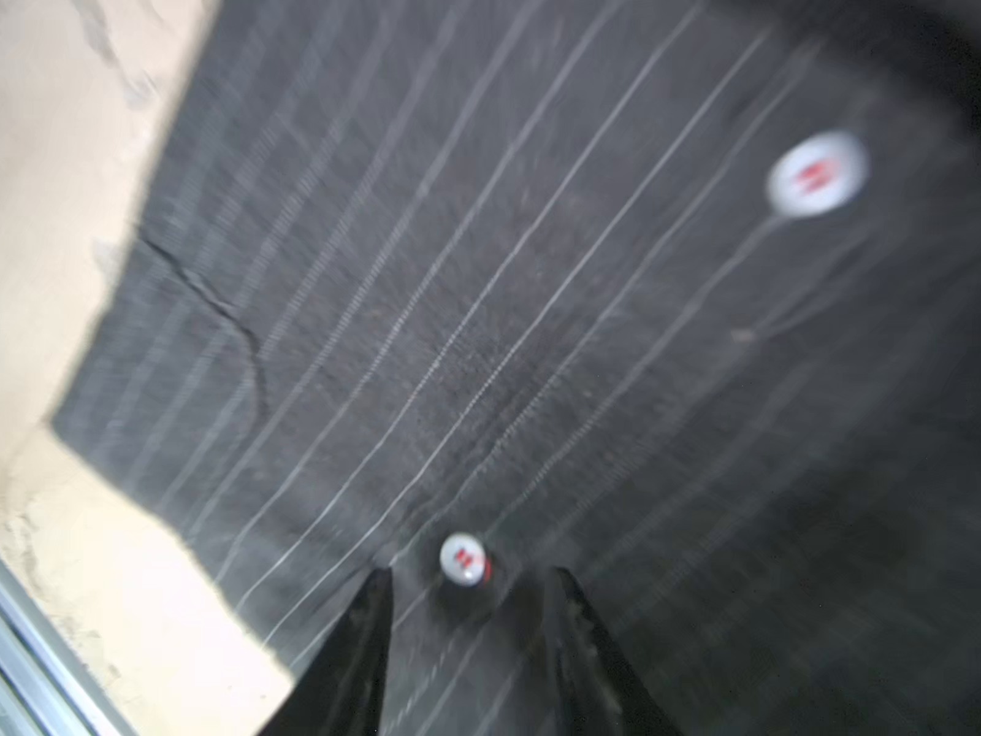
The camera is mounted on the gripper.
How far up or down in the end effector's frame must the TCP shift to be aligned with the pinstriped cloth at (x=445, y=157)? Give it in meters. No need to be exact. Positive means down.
-0.08

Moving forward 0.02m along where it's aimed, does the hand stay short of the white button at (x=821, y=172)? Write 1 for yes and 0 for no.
1

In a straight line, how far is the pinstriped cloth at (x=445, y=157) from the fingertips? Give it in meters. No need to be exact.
0.11

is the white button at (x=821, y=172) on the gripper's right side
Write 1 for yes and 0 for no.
1

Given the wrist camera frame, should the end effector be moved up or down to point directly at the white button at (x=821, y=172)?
up

